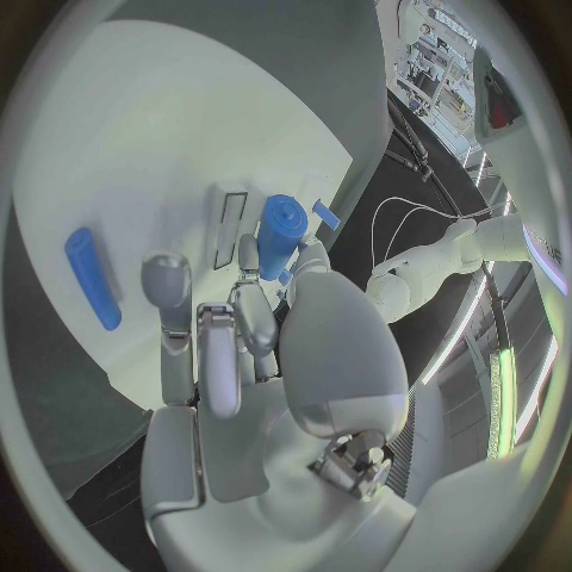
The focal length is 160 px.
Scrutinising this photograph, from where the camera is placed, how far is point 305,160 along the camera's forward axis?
0.478 feet

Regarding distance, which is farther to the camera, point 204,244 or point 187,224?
point 204,244

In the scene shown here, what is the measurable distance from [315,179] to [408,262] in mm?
270

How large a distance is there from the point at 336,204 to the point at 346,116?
0.217 m

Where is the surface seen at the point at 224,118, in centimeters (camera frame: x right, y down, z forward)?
(-3.0, -7.1, 6.5)

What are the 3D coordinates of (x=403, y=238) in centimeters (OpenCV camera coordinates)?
(55.1, -16.5, 58.2)

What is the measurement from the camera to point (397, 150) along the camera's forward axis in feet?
1.593

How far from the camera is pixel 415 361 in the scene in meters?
0.809

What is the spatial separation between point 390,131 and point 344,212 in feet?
0.992

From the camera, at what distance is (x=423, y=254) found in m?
0.280

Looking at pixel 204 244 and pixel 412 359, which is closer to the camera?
pixel 204 244

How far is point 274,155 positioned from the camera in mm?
112

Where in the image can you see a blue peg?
[94,278]

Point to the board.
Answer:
(143, 143)

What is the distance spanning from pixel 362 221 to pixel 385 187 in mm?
160

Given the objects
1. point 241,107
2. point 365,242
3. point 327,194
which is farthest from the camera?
point 365,242

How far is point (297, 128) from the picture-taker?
0.109 m

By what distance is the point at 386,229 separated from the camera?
60.1 cm

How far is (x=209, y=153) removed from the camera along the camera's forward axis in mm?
72
